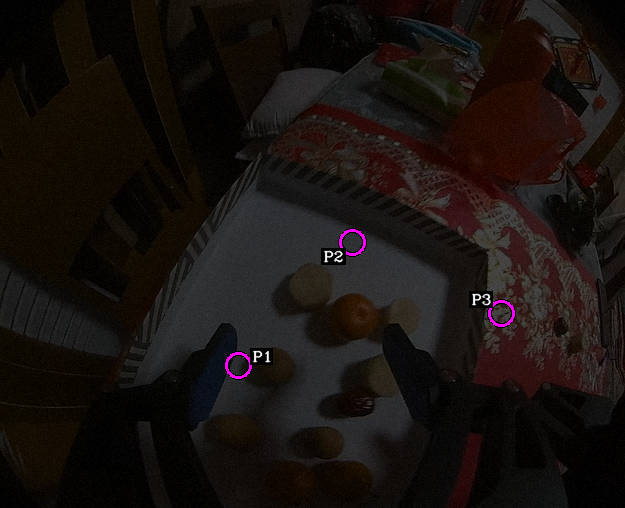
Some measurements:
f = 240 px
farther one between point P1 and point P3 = Point P3.
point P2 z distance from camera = 204 millimeters.
